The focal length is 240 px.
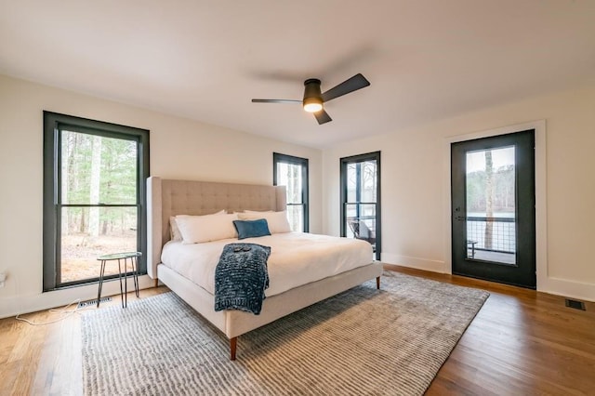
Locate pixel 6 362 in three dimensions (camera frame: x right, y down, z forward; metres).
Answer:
(-2.23, 1.26, 1.85)

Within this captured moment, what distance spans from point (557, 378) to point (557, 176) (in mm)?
2676

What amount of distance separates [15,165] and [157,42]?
2191mm

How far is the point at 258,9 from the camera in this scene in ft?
5.74

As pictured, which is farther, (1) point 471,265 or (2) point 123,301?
(1) point 471,265

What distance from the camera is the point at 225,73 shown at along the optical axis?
2.61 m

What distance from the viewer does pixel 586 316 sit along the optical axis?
2525 millimetres

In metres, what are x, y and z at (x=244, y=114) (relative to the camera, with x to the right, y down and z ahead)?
(-0.83, -1.30, 3.77)

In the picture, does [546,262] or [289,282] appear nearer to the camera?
[289,282]

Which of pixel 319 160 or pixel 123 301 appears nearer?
pixel 123 301

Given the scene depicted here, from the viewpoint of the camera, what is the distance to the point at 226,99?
3236 mm

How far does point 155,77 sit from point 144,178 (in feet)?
4.83

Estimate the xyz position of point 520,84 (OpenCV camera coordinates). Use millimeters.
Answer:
(2665, -1363, 2893)

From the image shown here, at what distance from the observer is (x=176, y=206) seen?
3.65 metres

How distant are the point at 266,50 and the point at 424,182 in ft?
11.5

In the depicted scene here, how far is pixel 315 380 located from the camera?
1.65 metres

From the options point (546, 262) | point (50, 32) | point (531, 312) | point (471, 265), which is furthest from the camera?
point (471, 265)

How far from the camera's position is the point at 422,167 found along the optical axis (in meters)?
4.39

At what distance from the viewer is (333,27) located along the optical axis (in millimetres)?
1917

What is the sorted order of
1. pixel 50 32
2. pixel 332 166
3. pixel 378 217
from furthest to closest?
1. pixel 332 166
2. pixel 378 217
3. pixel 50 32

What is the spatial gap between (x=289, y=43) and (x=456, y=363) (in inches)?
114

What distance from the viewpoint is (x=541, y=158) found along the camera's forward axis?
3242 millimetres

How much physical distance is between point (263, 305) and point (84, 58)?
2.86 meters
